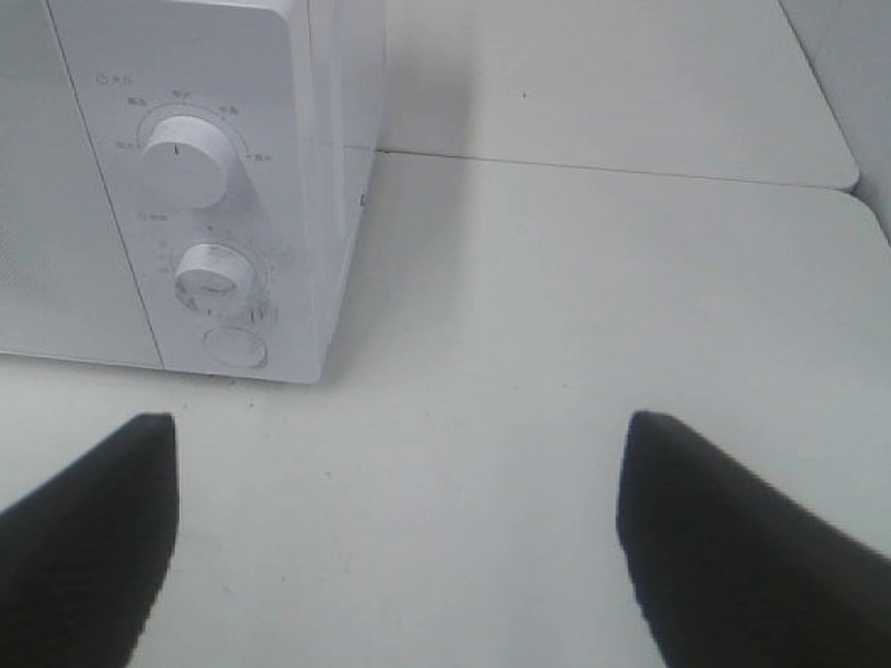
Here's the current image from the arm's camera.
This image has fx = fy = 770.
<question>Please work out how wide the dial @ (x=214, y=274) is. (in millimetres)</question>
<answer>Approximately 38 mm.</answer>
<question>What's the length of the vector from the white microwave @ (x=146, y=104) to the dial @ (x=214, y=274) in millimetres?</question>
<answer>Around 86 mm, point to point.</answer>
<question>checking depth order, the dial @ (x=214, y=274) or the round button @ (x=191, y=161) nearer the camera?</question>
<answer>Going with the round button.</answer>
